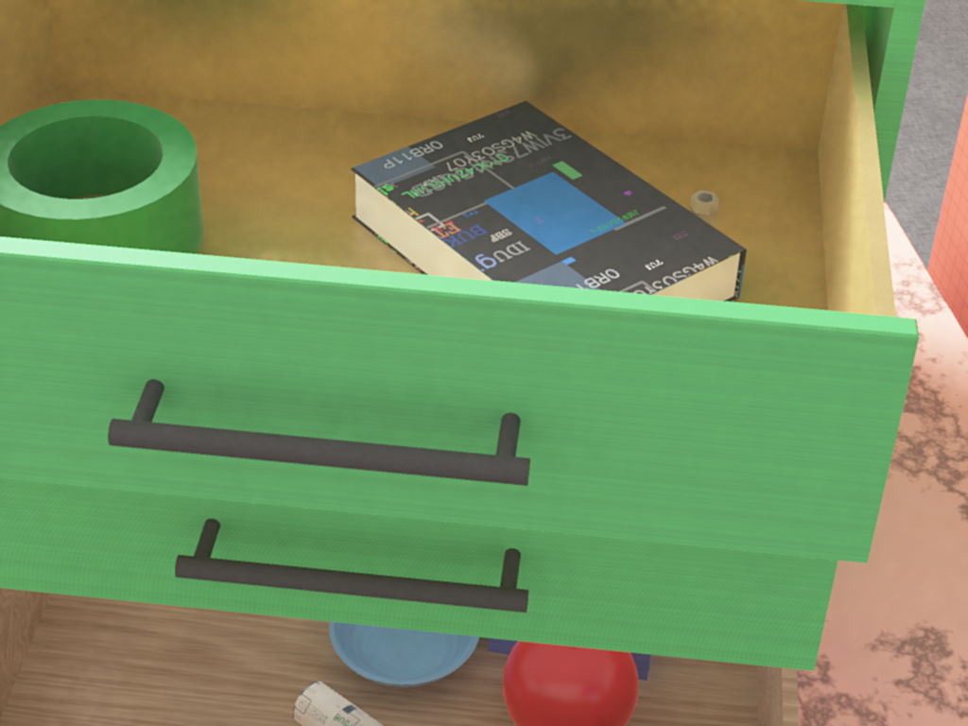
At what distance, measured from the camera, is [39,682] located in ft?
3.47

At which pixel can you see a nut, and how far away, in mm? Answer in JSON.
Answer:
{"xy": [704, 202], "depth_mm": 953}

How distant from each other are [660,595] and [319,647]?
284 millimetres

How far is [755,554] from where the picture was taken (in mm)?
852

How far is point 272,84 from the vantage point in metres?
1.02

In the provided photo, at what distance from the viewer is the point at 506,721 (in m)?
1.04

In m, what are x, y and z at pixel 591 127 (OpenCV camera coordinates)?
(0.060, -0.133, 1.016)

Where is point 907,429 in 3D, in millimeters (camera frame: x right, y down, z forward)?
(301, 47, 1282)

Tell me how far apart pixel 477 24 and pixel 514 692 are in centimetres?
36.8

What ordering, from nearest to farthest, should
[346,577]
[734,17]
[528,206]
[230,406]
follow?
[230,406] < [346,577] < [528,206] < [734,17]

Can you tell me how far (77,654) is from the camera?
3.525 ft

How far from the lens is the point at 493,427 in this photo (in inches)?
28.95

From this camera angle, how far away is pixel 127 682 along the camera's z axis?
41.68 inches

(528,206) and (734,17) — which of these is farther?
(734,17)

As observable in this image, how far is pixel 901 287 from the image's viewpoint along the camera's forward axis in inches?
55.65

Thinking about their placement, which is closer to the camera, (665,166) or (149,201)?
(149,201)

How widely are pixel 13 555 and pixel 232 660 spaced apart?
0.20 metres

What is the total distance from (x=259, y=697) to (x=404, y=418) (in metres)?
0.37
